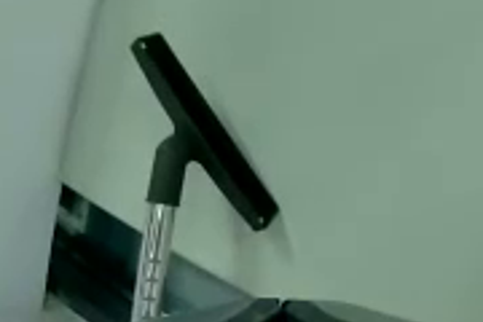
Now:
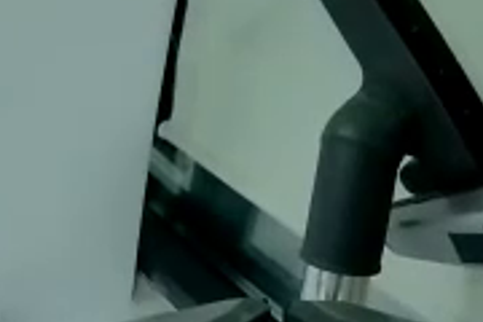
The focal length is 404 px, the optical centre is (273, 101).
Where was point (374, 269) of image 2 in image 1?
[176, 205]
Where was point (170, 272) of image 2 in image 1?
[75, 292]
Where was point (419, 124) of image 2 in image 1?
[195, 147]
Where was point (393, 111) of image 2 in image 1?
[183, 141]
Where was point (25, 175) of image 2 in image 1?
out of view
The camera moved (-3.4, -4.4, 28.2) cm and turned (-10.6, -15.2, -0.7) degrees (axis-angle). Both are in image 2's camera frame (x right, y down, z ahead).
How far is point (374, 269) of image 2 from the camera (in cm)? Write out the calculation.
Same point in image 1: (176, 205)
Lens distortion: too large to triangulate
Depth ≈ 17.0 cm
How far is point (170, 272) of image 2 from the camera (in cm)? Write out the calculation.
Same point in image 1: (75, 292)
Lens distortion: too large to triangulate
Depth ≈ 63.8 cm
